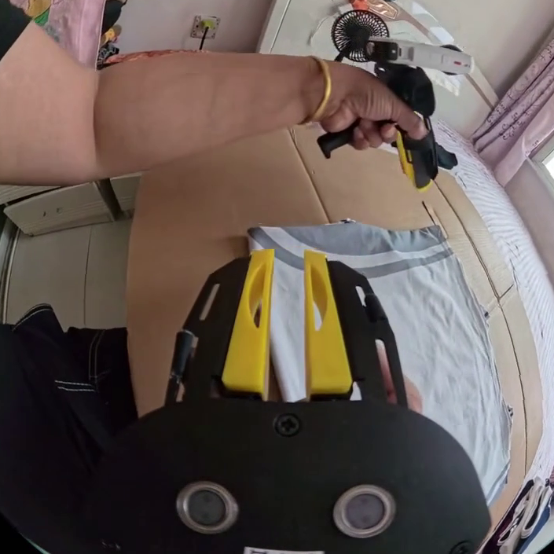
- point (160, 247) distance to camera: 0.282 meters
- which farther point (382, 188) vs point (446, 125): point (446, 125)
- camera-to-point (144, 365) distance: 0.222 meters
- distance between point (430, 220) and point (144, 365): 0.712 meters
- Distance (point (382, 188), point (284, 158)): 0.269 meters
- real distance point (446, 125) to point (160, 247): 2.489 meters
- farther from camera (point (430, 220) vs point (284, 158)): point (430, 220)
